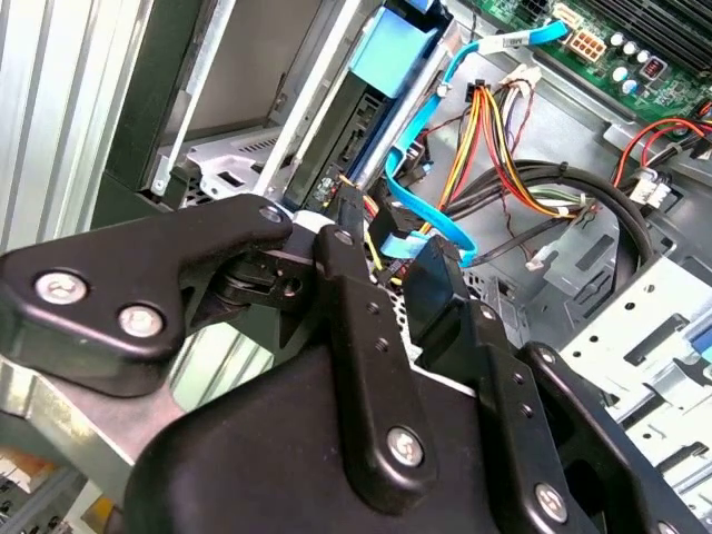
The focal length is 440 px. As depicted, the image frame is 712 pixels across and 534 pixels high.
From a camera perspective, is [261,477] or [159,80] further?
[159,80]

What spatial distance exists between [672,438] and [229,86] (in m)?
0.28

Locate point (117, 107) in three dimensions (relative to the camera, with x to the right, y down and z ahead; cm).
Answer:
(-20.8, -13.8, 38.3)

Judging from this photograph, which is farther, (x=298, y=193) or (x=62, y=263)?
(x=298, y=193)

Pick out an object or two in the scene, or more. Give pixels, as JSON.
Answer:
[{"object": "light blue data cable", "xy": [438, 213]}]

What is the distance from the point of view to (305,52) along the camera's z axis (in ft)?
1.06

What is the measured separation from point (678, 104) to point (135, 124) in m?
0.31

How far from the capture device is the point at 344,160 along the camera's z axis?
0.20 metres

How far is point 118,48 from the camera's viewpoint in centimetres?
36.0

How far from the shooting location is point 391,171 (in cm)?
25.0

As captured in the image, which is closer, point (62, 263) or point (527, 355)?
point (62, 263)

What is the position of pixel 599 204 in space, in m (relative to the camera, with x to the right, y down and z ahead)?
(0.147, -0.036, 0.263)

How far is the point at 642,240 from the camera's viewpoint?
0.706ft

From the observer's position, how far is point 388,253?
14.9cm

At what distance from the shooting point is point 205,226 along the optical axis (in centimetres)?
9.2

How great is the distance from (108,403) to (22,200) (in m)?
0.49

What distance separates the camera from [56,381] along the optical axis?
0.06 meters

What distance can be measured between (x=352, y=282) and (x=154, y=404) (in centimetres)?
4.5
